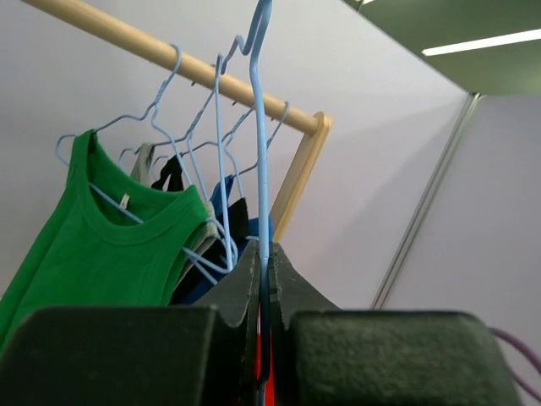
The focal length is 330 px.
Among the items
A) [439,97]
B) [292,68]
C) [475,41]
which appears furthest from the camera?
[475,41]

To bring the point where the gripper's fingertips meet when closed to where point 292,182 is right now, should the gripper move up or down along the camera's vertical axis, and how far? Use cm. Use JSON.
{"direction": "up", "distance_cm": 5.7}

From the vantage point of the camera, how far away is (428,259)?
3.428 ft

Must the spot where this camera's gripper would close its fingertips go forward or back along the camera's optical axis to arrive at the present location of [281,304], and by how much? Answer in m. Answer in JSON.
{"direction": "back", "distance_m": 0.072}

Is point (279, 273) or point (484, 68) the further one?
point (484, 68)

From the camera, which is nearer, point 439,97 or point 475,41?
point 439,97

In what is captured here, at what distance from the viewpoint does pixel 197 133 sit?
2.506 ft

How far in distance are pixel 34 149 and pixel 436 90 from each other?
41.70 inches

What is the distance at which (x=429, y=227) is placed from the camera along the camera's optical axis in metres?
1.071

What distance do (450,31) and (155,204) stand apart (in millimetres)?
2378

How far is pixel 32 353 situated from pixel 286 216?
1.637ft

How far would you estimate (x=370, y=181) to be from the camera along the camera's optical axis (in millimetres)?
997

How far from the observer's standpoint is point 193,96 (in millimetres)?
736

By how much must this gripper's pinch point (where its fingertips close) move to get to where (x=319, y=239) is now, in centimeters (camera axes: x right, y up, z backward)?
(14.4, -8.2, -83.8)

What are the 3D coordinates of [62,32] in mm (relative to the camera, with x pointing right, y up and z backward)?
(-393, 327, -613)

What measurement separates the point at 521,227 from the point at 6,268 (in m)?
1.227

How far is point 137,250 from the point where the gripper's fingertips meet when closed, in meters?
0.283

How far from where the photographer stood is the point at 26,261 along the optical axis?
0.446m

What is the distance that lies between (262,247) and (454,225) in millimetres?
1043

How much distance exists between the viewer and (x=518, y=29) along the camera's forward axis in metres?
1.902

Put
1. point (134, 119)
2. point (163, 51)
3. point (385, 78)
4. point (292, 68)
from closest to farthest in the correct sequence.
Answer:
1. point (163, 51)
2. point (134, 119)
3. point (292, 68)
4. point (385, 78)

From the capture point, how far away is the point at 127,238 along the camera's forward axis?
394 millimetres

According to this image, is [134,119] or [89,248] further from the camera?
[134,119]

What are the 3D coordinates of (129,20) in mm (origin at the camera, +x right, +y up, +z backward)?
(-282, 368, -647)

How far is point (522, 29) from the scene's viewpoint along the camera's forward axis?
189.4 cm

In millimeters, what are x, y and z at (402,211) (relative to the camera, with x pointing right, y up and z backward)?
(434, -19, -1087)

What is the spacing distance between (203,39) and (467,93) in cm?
85.2
